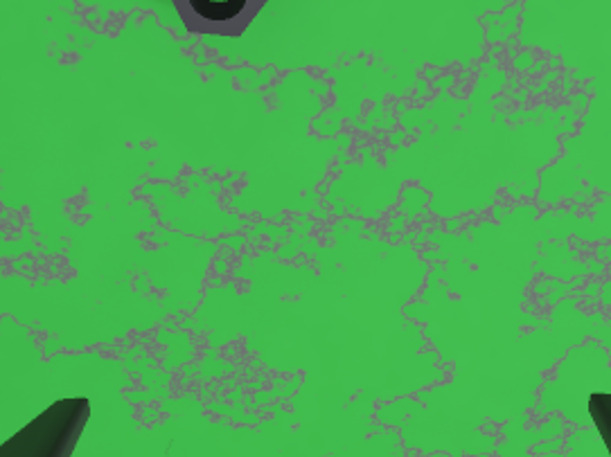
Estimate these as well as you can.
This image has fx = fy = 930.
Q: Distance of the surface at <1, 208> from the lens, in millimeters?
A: 201mm.
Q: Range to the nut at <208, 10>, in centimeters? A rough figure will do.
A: 17cm.
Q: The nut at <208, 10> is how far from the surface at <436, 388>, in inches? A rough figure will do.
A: 5in.
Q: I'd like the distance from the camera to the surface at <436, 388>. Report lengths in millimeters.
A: 241mm.
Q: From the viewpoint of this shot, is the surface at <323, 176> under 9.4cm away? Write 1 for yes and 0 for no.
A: 0
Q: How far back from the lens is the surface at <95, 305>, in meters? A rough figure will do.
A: 0.22m.
